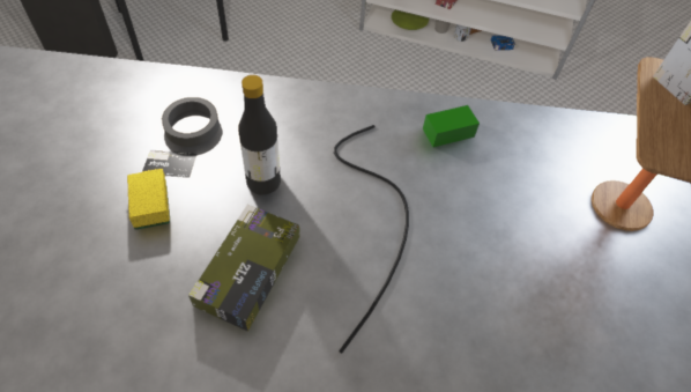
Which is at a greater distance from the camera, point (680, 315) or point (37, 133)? Point (37, 133), by depth.
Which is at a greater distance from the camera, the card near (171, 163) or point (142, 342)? The card near (171, 163), by depth.
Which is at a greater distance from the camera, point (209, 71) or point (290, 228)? Point (209, 71), by depth.
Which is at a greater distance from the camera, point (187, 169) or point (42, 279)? Point (187, 169), by depth.
